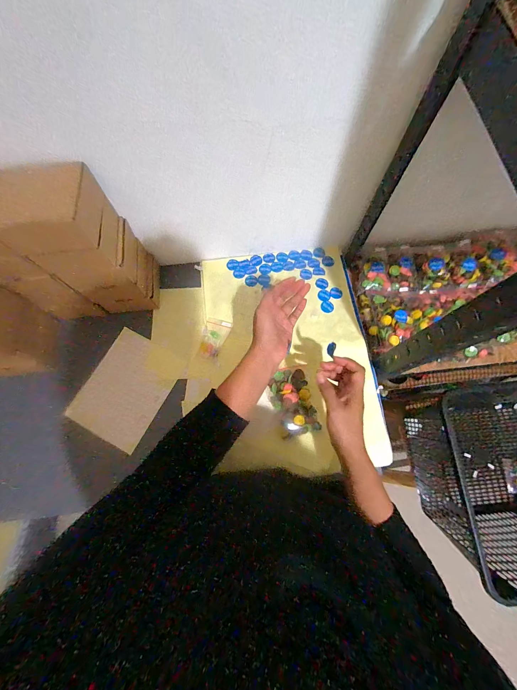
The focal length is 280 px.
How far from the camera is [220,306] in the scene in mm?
595

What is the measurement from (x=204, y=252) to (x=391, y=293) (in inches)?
16.43

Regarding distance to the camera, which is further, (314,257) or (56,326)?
(314,257)

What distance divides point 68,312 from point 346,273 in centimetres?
57.7

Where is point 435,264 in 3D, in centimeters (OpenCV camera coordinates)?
(38.2, -17.3, 59.5)

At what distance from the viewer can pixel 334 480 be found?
1.332 feet

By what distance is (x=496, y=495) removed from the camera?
32.42 inches

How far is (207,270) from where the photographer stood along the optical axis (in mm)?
620

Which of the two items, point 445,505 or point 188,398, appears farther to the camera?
point 445,505

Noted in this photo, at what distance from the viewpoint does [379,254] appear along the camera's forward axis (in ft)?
1.954

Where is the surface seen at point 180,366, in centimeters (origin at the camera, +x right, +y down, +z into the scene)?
(-15.8, 4.4, 56.0)

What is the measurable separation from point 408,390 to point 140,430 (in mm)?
864

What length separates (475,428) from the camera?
86.7 centimetres

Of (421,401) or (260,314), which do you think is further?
(421,401)

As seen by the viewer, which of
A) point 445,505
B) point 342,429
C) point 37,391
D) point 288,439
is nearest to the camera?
point 342,429

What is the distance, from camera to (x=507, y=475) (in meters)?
0.825

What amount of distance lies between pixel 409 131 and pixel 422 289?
0.322 metres

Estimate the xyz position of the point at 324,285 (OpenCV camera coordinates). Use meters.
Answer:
(0.144, -0.131, 0.607)

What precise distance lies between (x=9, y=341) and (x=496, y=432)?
1.265m

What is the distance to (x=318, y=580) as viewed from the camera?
14.17 inches

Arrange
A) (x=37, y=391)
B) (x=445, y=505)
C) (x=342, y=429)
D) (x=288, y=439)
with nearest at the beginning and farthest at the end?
1. (x=342, y=429)
2. (x=288, y=439)
3. (x=37, y=391)
4. (x=445, y=505)

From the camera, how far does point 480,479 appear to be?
0.842 meters

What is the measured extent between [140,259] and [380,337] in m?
0.502
